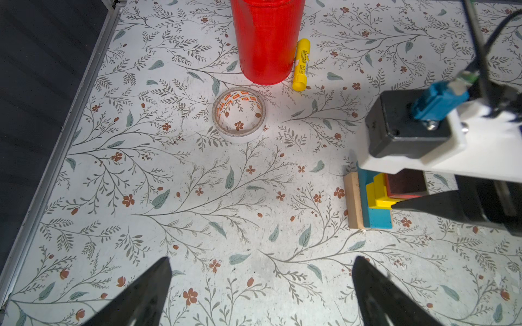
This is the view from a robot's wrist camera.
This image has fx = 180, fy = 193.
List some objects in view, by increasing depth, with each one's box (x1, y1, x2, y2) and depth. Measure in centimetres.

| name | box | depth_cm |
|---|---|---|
| yellow block | [366, 183, 391, 210] | 23.4 |
| blue block | [356, 163, 392, 229] | 23.7 |
| wooden block | [344, 172, 365, 229] | 25.5 |
| red plastic cup | [231, 0, 305, 85] | 25.8 |
| yellow glue stick | [292, 39, 310, 92] | 32.8 |
| clear tape roll | [212, 87, 266, 144] | 33.3 |

